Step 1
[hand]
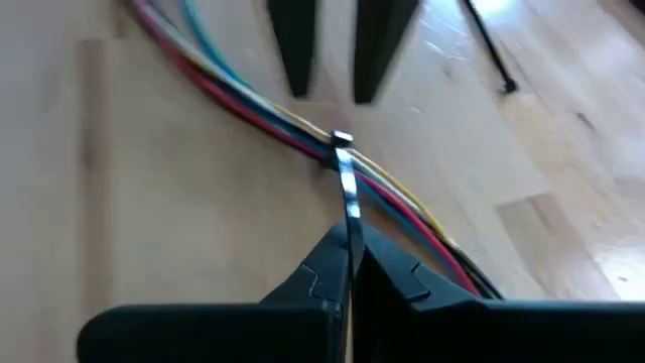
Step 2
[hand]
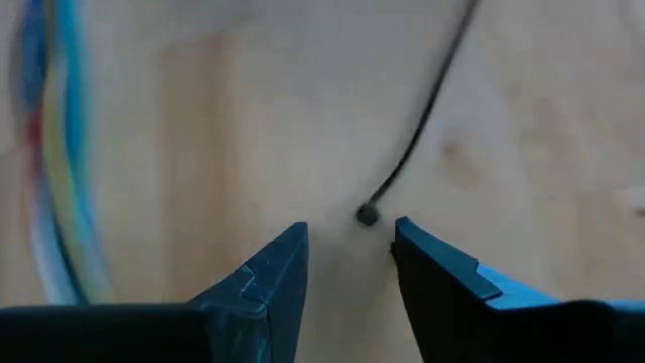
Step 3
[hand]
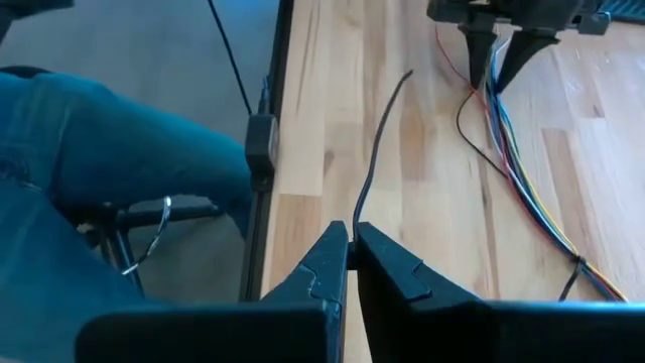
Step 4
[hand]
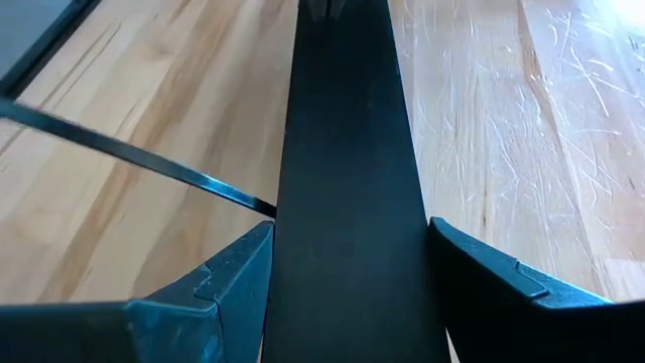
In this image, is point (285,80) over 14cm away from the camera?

yes

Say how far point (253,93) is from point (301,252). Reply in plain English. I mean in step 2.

7.3cm or so.

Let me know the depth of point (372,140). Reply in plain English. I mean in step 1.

The depth is 16.4cm.

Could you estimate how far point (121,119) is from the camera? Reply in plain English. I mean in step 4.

About 21.4cm from the camera.

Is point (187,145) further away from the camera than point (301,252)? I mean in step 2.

yes

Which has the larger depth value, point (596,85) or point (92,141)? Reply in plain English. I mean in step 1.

Point (596,85).

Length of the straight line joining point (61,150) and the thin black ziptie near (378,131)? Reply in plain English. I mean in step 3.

roughly 50.0cm

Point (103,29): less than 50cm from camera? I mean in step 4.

yes

